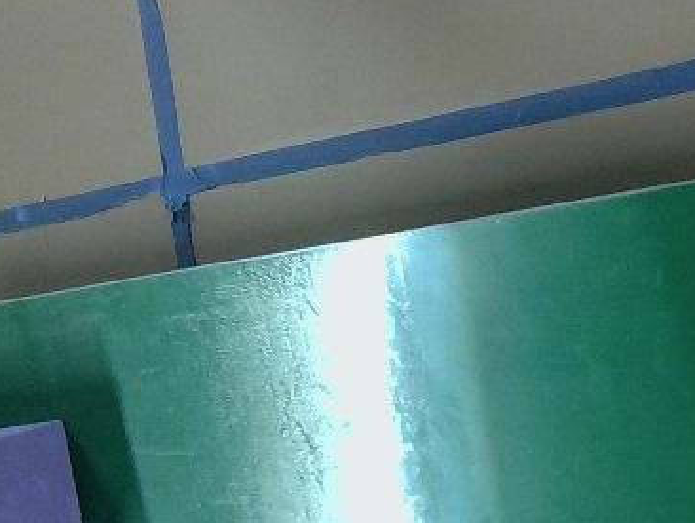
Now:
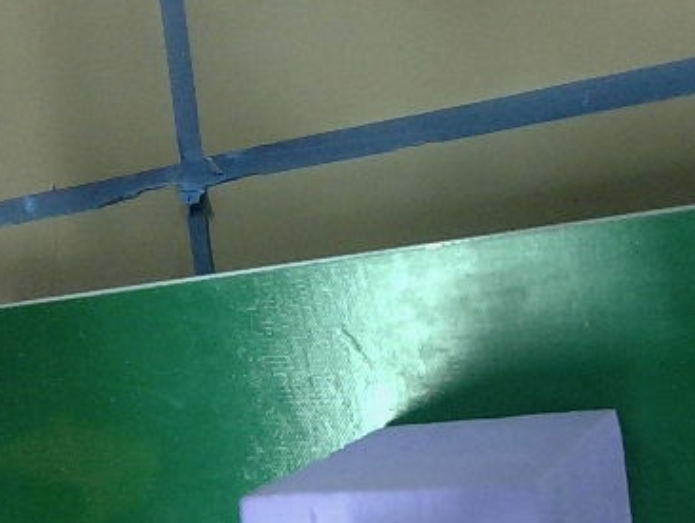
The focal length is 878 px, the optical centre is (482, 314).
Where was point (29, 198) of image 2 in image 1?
[19, 210]
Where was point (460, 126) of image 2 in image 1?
[412, 138]
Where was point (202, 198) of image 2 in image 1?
[184, 205]
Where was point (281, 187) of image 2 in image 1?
[256, 193]
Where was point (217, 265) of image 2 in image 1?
[199, 263]
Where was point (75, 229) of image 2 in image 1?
[65, 235]
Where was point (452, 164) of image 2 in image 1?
[406, 171]
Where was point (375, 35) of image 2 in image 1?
[336, 61]
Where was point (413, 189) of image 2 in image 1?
[372, 192]
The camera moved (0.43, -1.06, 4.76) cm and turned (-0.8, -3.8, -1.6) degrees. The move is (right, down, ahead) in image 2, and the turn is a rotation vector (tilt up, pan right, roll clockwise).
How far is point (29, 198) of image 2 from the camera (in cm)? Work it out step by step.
Match in image 1: (19, 210)
Lens distortion: small
Without the rotation = (19, 210) rotated by (0.8, 3.8, 1.6) degrees = (93, 189)
Parallax in x = 93 − 29 = 64 px
Pixels from centre = 93 − 482 = -389 px
Depth = (focal length × move right − pixels from centre × move ahead) ÷ parallax = (878 × 0.43 − (-389) × 4.76) ÷ 64 = (377.54 − (-1851.64)) ÷ 64 = 2229.18 ÷ 64 = 34.8 cm
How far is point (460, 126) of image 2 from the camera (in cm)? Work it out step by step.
Match in image 1: (412, 138)
Lens distortion: small
Without the rotation = (412, 138) rotated by (0.8, 3.8, 1.6) degrees = (475, 125)
Parallax in x = 475 − 460 = 15 px
Pixels from centre = 475 − 482 = -7 px
Depth = (focal length × move right − pixels from centre × move ahead) ÷ parallax = (878 × 0.43 − (-7) × 4.76) ÷ 15 = (377.54 − (-33.32)) ÷ 15 = 410.86 ÷ 15 = 27.4 cm
